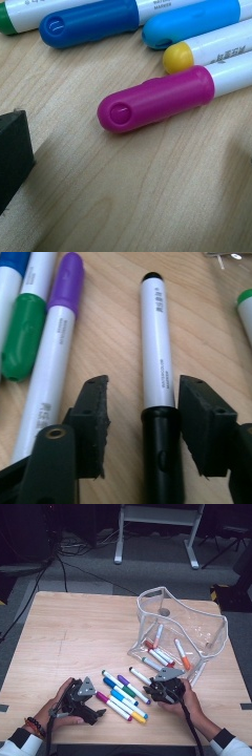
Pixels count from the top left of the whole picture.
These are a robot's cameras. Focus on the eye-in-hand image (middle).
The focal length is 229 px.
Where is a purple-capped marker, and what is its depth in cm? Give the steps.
Position in the image: (54, 340)
Edge pixels: (37, 356), (67, 363)
Size in the image = √((67 − 37)² + (363 − 356)²) = 31 px
Actual size ≈ 1.5 cm
Distance from the camera = focal length × actual size ÷ size in the image = 229 × 1.5 ÷ 31 = 11.1 cm
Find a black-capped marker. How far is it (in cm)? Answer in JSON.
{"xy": [159, 372], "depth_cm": 11.0}
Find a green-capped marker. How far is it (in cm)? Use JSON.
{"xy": [24, 337], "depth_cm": 11.0}
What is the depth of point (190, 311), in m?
0.145
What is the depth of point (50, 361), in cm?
10.6
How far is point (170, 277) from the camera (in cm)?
15.8
